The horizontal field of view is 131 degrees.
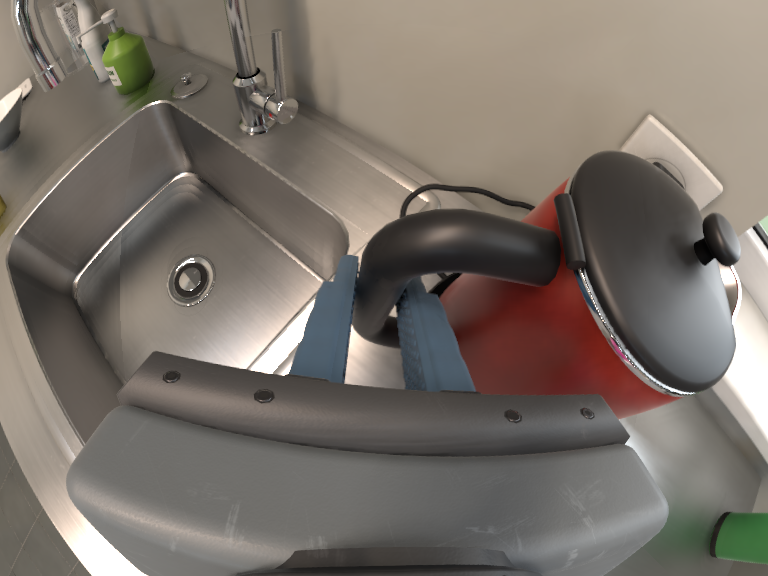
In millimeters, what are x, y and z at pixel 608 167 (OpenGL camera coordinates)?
(96, 52, -116)

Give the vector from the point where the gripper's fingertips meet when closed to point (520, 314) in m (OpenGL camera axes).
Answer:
(0.064, -0.019, 0.069)

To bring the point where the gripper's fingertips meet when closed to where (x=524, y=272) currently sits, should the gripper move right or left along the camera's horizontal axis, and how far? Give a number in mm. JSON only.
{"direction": "right", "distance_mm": 56}

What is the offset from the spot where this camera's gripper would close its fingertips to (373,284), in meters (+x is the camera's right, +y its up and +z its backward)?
(0.000, -0.006, 0.069)

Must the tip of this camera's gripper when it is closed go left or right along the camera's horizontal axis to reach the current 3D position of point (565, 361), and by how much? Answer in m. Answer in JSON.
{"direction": "right", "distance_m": 0.077}

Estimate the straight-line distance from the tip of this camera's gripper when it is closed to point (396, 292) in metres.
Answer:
0.064

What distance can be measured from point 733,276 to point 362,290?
0.704 feet

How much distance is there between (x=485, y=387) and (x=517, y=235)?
10.3 cm

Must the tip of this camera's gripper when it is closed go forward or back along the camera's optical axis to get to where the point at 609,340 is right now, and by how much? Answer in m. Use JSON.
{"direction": "back", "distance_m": 0.111}

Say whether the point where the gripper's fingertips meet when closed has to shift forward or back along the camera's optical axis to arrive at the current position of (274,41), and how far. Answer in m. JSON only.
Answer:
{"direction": "forward", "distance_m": 0.041}

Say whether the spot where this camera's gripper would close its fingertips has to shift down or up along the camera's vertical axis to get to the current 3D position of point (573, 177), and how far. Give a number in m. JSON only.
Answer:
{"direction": "up", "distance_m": 0.039}

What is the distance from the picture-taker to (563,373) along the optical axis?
123 mm

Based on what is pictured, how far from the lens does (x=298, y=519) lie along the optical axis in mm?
43

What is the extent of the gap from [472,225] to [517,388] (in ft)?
0.305

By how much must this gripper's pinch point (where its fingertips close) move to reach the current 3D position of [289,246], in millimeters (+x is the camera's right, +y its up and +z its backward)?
(-141, 57, -293)

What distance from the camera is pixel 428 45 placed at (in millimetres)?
248

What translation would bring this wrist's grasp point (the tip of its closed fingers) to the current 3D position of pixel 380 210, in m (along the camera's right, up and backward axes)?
(0.000, 0.076, -0.147)

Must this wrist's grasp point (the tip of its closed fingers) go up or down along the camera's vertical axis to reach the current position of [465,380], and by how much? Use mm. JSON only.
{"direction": "down", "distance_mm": 36}

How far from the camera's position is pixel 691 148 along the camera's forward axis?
15.9 centimetres

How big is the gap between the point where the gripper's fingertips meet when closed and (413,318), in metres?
0.075
